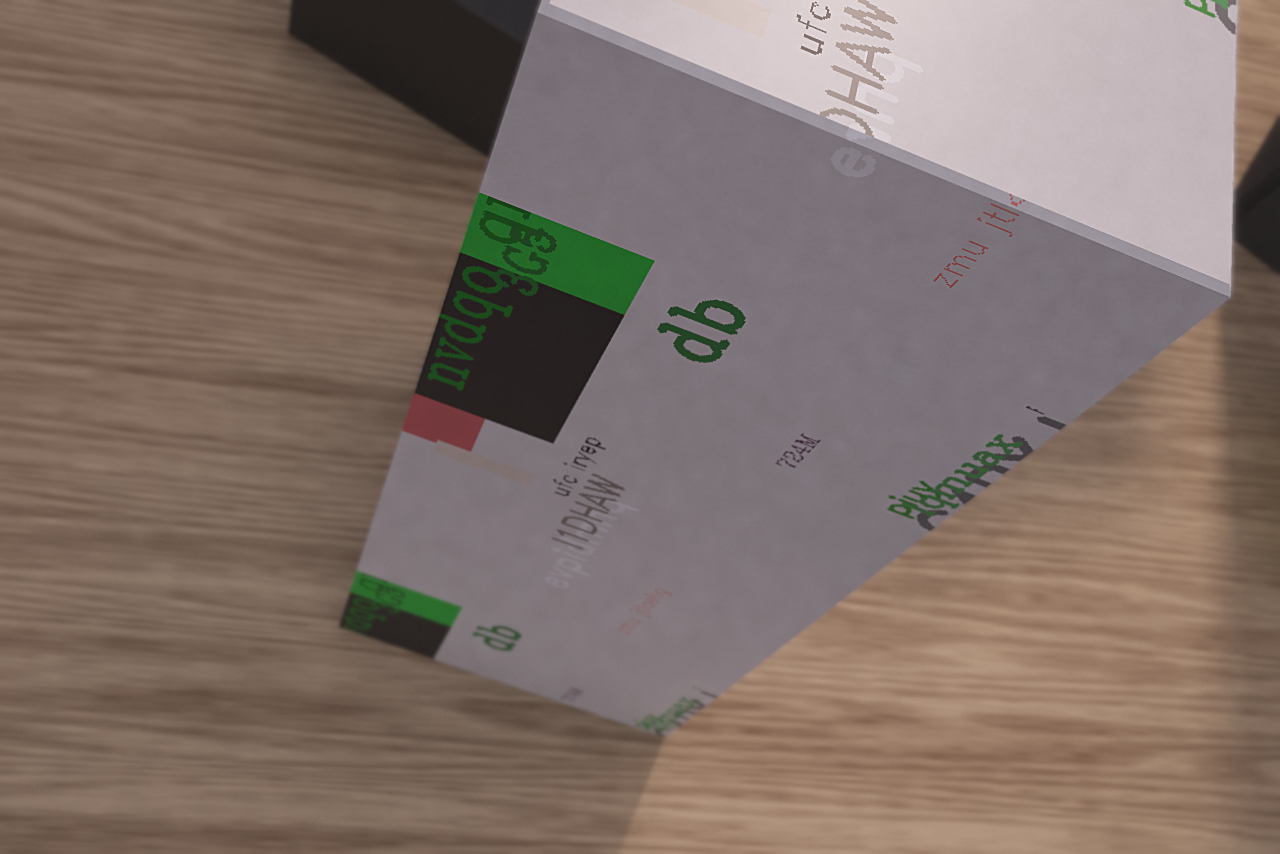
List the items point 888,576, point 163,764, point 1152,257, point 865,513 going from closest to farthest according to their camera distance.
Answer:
point 1152,257
point 865,513
point 163,764
point 888,576

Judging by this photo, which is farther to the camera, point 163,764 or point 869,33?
point 163,764

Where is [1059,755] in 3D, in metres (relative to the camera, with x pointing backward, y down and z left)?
(-0.323, 0.078, -0.099)

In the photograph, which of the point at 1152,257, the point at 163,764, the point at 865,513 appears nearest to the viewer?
the point at 1152,257

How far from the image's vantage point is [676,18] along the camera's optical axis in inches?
5.11

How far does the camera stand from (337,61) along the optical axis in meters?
0.347

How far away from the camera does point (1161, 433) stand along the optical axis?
1.234 ft

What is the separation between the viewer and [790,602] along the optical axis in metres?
0.222

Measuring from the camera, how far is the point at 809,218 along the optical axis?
14.1 centimetres

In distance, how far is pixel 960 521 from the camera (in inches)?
13.54

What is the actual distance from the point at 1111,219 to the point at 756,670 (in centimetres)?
19.1

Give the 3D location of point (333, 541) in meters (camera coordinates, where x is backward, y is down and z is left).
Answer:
(-0.294, 0.025, 0.066)

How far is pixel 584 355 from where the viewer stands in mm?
174

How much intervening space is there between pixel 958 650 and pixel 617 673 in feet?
0.327

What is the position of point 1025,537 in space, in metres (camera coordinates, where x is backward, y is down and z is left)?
(-0.347, 0.028, -0.098)

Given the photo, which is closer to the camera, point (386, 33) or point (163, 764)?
point (163, 764)

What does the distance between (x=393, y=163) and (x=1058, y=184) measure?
234mm

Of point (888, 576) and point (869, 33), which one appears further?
point (888, 576)

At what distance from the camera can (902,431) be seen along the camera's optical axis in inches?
6.75

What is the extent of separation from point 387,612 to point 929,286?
0.158 m

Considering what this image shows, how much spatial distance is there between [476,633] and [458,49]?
141 millimetres

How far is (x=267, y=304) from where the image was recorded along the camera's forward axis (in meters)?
0.314

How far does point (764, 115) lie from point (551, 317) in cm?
4.7
